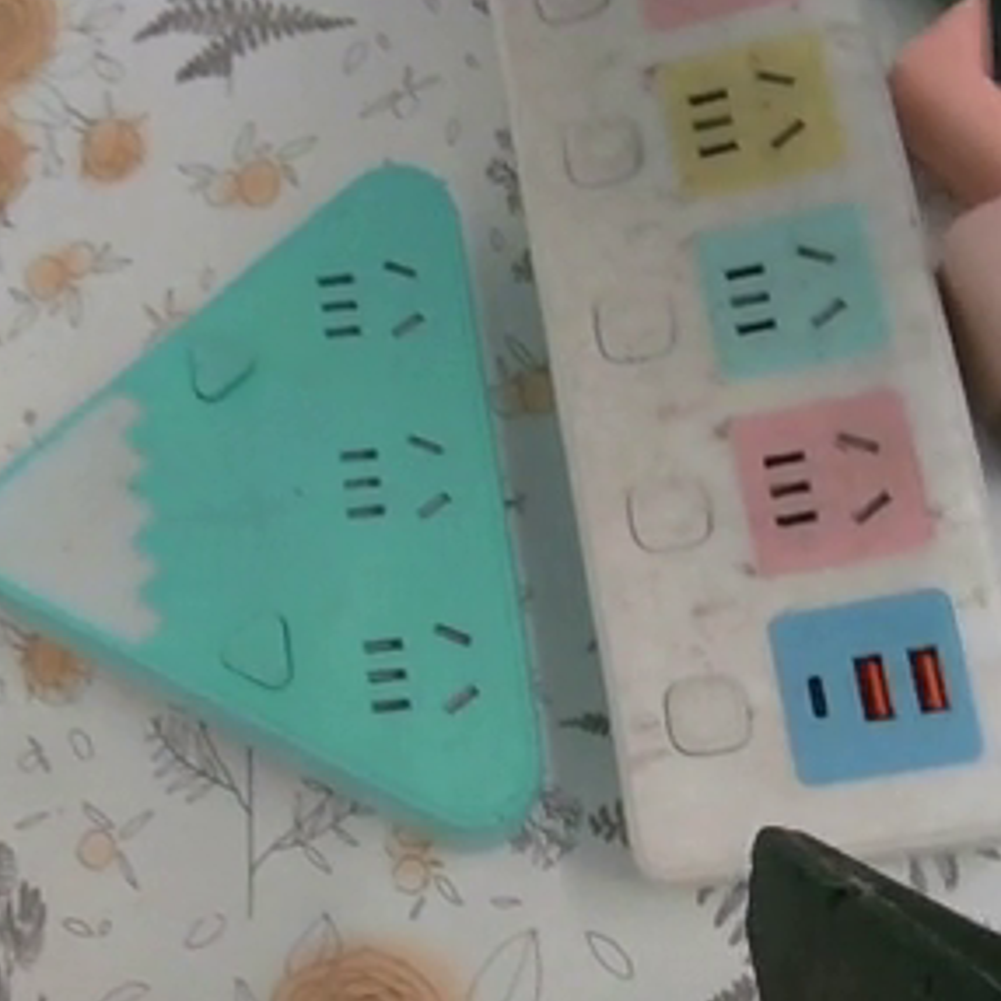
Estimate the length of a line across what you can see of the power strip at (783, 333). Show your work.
Physical size ≈ 7.7 cm
Edges: (553, 372), (940, 308)
Apparent size = sqrt((940 - 553)^2 + (372 - 308)^2) = 392 px
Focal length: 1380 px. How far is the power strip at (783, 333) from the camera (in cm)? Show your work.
Distance from the camera = focal length * physical size / apparent size = 1380 * 7.7 / 392 = 27.1 cm
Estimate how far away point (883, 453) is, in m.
0.269
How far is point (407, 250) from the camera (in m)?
0.302
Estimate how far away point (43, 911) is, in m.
0.328
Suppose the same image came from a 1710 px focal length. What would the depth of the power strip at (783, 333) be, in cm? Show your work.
Distance from the camera = focal length * physical size / apparent size = 1710 * 7.7 / 392 = 33.6 cm
